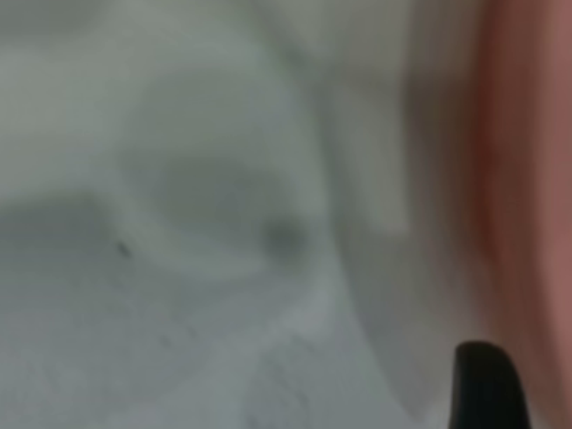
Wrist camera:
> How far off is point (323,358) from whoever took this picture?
15.5 cm
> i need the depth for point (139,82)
13.1 cm
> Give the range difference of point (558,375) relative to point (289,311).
3.1 cm
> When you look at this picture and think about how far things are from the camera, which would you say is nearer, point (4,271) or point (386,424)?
Point (4,271)
